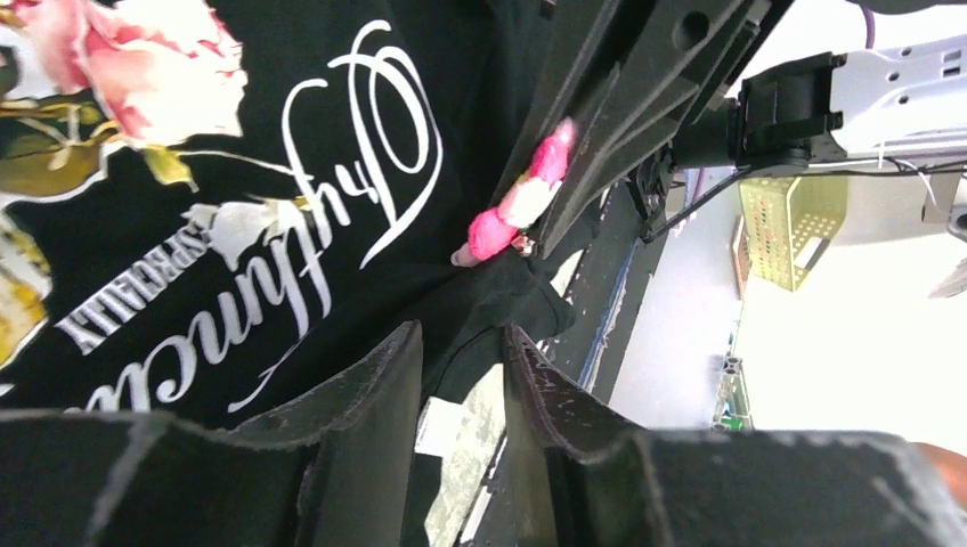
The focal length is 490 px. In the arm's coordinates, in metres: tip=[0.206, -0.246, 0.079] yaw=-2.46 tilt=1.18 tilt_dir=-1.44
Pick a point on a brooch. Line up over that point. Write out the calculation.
Brooch: pixel (513, 211)
Spot straight below the gripper: (337, 322)
Offset right in the image ≈ 0.017 m
Offset up in the image ≈ 0.039 m
Image right, in the arm's axes = (cos(yaw), sin(yaw)) = (cos(-2.46), sin(-2.46)) = (-0.777, -0.630)
Image up, in the arm's axes = (-sin(yaw), cos(yaw)) = (0.630, -0.777)
Move = offset right × image right + offset up × image up = 0.017 × (-0.777, -0.630) + 0.039 × (0.630, -0.777) = (0.011, -0.041) m
New position = tip + move = (0.206, -0.246) + (0.011, -0.041) = (0.217, -0.287) m
Length of the move = √(0.011² + (-0.041)²) = 0.042 m
Lined up already (within 0.02 m)? 0.042 ≥ 0.02, so no
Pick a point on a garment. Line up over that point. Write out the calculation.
Garment: pixel (455, 68)
Spot straight below the gripper: (337, 322)
Offset right in the image ≈ 0.059 m
Offset up in the image ≈ 0.117 m
Image right, in the arm's axes = (cos(yaw), sin(yaw)) = (cos(-2.46), sin(-2.46)) = (-0.777, -0.630)
Image up, in the arm's axes = (-sin(yaw), cos(yaw)) = (0.630, -0.777)
Move = offset right × image right + offset up × image up = 0.059 × (-0.777, -0.630) + 0.117 × (0.630, -0.777) = (0.028, -0.128) m
New position = tip + move = (0.206, -0.246) + (0.028, -0.128) = (0.234, -0.374) m
Length of the move = √(0.028² + (-0.128)²) = 0.131 m
Lined up already (within 0.02 m)? 0.131 ≥ 0.02, so no
